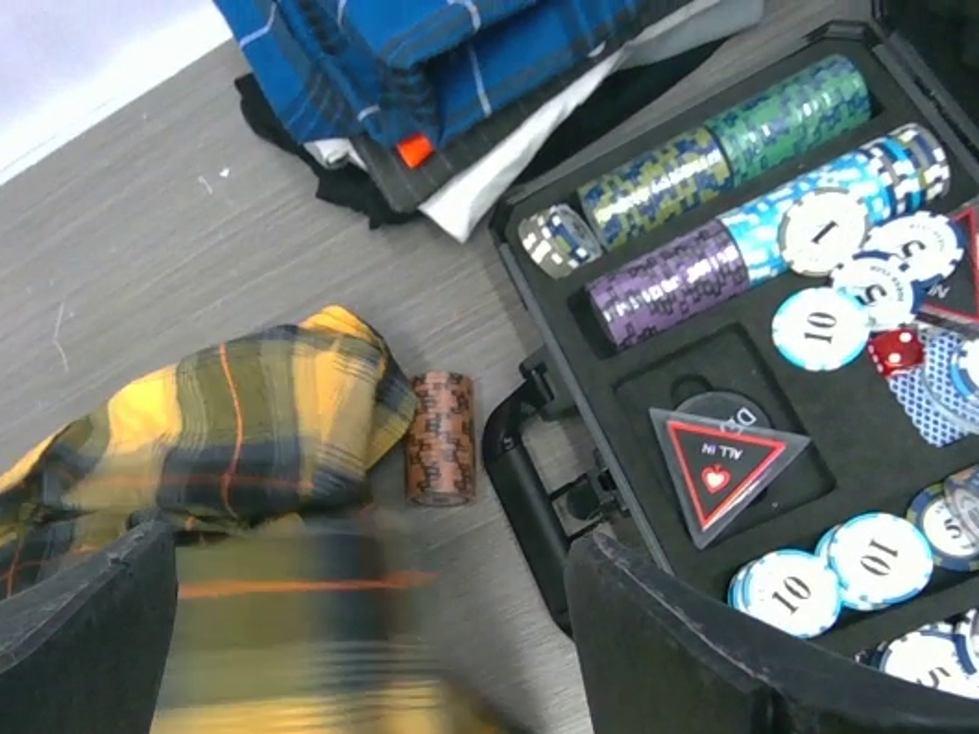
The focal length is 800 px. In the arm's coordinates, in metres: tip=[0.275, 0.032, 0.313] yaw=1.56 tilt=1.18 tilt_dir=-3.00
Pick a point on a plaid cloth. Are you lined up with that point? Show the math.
Plaid cloth: at (386, 69)
Going straight down, the gripper lands at: (573, 633)
Error right in the image ~ -0.041 m
Error up in the image ~ 0.230 m
Image right, in the arm's axes = (cos(yaw), sin(yaw)) = (cos(1.56), sin(1.56)) = (0.011, 1.000)
Image up, in the arm's axes = (-sin(yaw), cos(yaw)) = (-1.000, 0.011)
Move = error right * image right + error up * image up = -0.041 * (0.011, 1.000) + 0.230 * (-1.000, 0.011) = (-0.230, -0.038) m
Target = tip + move = (0.275, 0.032) + (-0.230, -0.038) = (0.045, -0.006) m
Distance to move = sqrt((-0.230)**2 + (-0.038)**2) = 0.233 m
Lined up (within 0.02 m)? 0.233 >= 0.02, so no
